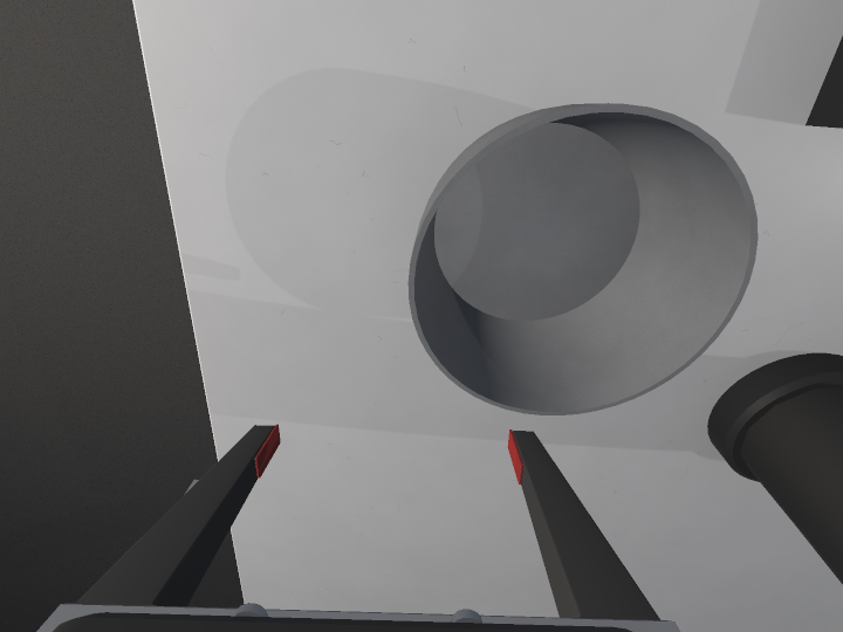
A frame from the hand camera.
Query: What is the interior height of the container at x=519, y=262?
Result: 6.4 centimetres.
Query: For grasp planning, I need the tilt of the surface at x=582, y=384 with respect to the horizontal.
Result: 89°.
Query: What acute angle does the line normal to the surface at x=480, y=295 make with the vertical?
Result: 0°.
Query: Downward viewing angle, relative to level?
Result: 61°.
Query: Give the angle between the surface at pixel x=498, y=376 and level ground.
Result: 88°.
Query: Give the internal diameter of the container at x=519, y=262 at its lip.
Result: 10.8 centimetres.
